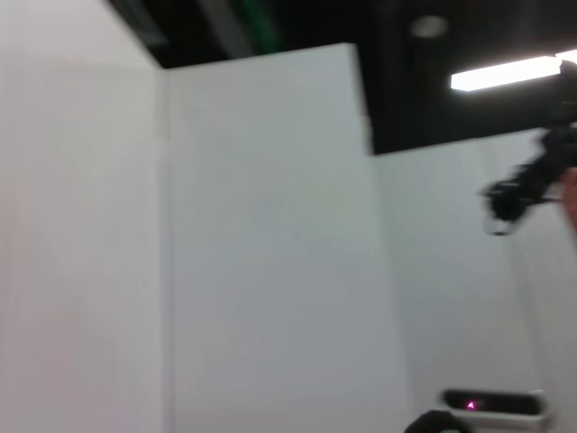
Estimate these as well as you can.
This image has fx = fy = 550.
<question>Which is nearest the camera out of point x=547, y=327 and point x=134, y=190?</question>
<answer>point x=134, y=190</answer>
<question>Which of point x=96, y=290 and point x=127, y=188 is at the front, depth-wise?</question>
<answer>point x=96, y=290</answer>
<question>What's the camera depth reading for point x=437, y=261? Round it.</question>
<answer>around 157cm</answer>
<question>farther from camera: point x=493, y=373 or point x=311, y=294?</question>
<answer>point x=493, y=373</answer>
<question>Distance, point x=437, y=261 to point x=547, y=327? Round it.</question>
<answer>around 32cm</answer>
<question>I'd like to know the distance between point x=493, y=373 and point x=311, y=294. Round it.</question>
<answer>around 75cm</answer>
